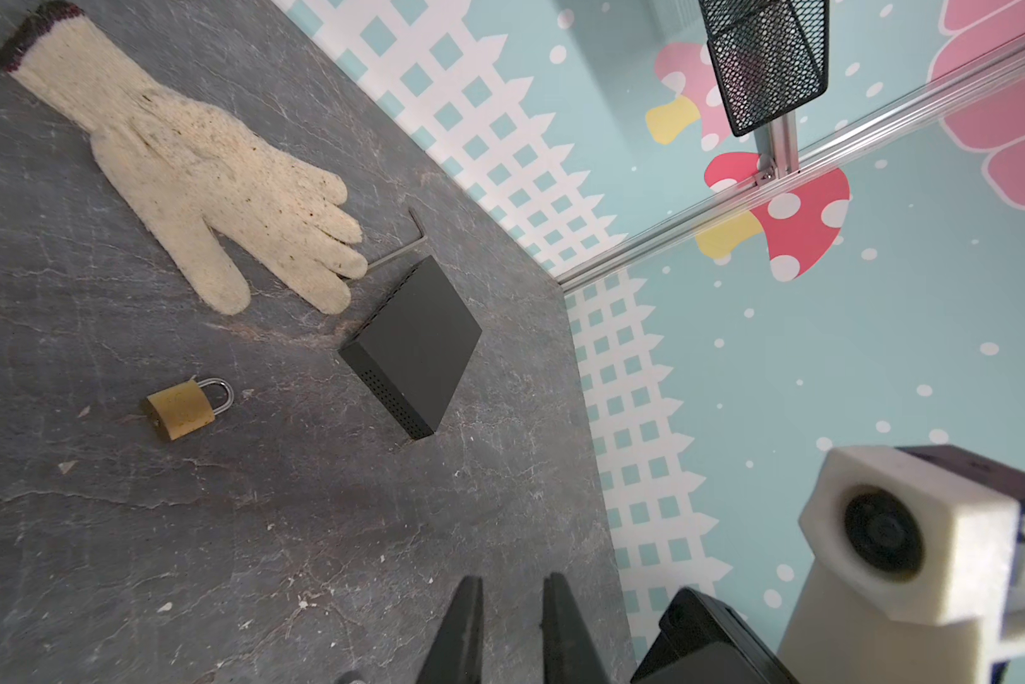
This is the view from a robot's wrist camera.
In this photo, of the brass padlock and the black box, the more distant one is the black box.
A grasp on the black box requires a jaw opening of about 10 centimetres.
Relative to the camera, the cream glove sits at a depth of 27 centimetres.
